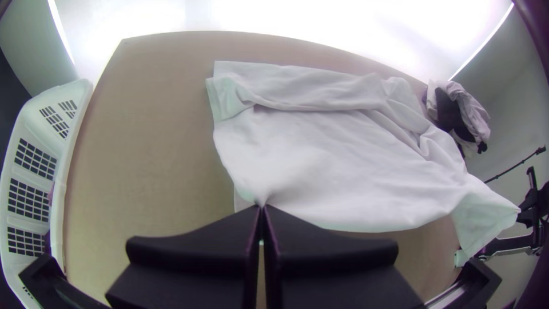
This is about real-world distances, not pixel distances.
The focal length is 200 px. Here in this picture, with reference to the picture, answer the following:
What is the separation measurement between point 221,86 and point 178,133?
0.373 ft

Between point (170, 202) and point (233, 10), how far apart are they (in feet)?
1.84

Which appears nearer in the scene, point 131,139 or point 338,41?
point 131,139

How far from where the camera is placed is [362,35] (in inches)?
21.66

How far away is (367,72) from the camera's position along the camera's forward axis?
47.5 centimetres

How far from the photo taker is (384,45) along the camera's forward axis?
579mm

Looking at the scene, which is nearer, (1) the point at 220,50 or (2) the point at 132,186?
(2) the point at 132,186

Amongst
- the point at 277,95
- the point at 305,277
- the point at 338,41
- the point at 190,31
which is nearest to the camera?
the point at 305,277

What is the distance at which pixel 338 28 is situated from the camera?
537mm

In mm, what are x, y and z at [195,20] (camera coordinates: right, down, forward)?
(-206, -431, 485)

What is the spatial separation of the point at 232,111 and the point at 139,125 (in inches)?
6.45

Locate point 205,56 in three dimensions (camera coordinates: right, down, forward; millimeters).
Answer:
(-119, -217, 373)

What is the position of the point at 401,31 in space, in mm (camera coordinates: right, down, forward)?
(553, -499, 502)

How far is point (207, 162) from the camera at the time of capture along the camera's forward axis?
285 mm

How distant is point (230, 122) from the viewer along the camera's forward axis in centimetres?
31.6

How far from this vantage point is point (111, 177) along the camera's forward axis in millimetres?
243

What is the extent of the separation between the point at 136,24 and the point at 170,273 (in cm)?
71.4

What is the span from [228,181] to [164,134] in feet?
0.43

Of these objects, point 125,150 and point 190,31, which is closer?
point 125,150

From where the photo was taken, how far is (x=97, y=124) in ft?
0.88

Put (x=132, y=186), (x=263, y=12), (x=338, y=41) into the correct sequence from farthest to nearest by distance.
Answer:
1. (x=338, y=41)
2. (x=263, y=12)
3. (x=132, y=186)

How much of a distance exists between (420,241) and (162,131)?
1.838 feet

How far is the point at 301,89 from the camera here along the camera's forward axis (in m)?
0.35
